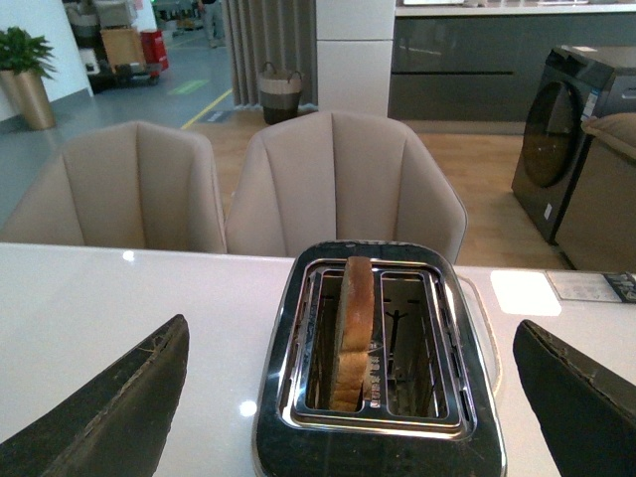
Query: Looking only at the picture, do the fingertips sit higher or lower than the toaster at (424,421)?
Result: higher
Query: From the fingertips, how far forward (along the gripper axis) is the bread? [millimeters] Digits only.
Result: 130
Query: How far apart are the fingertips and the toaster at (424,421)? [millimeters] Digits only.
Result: 173
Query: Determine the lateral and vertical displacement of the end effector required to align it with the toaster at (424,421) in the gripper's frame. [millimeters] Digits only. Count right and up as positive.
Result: (+57, -145)
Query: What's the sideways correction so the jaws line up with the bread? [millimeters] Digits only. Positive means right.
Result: +16
